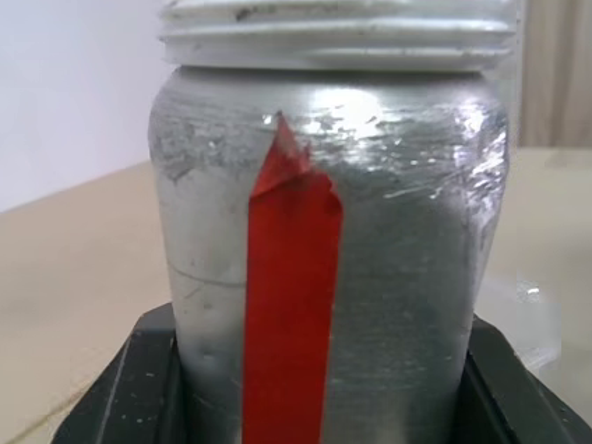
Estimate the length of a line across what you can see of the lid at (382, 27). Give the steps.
Real size ≈ 3.9 cm
Opposite edges: (164, 27), (514, 27)
Size in pixels = 514 - 164 = 350 px
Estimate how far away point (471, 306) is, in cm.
6.7
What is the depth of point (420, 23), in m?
0.055
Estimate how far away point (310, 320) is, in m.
0.059
